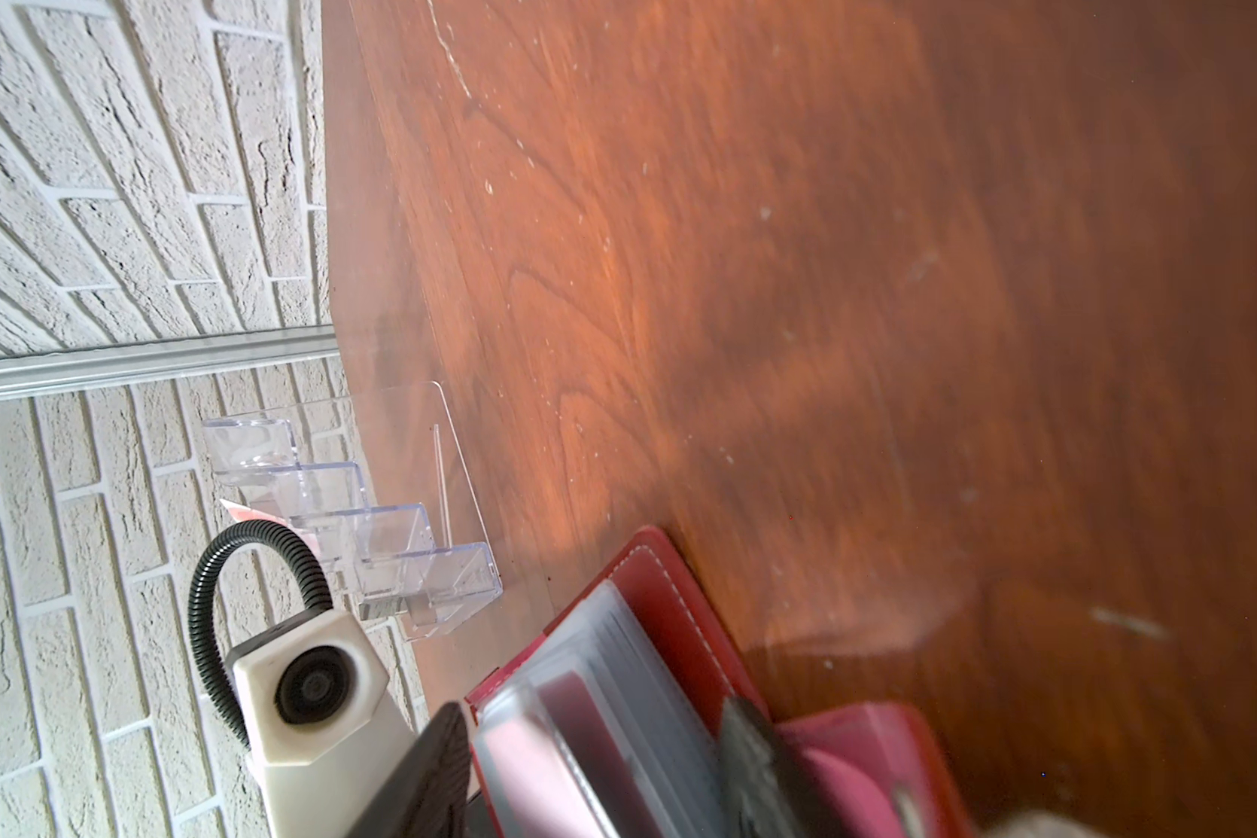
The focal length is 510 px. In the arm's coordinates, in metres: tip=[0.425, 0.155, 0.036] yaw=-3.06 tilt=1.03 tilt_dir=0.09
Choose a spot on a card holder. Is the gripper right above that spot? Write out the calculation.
Card holder: at (671, 618)
Going straight down, the gripper lands at: (654, 689)
Offset right in the picture ≈ -0.006 m, after correcting for the viewing angle (in raw pixels, the point is right of the landing spot)
Offset up in the picture ≈ 0.008 m
Picture right, in the arm's axes = (cos(yaw), sin(yaw)) = (cos(-3.06), sin(-3.06)) = (-0.997, -0.082)
Picture up, in the arm's axes = (-sin(yaw), cos(yaw)) = (0.082, -0.997)
Move = offset right · picture right + offset up · picture up = -0.006 · (-0.997, -0.082) + 0.008 · (0.082, -0.997) = (0.007, -0.007) m
Target = tip + move = (0.425, 0.155) + (0.007, -0.007) = (0.432, 0.148) m
Distance to move = √(0.007² + (-0.007)²) = 0.010 m
Lined up (within 0.02 m)? 0.010 < 0.02, so yes
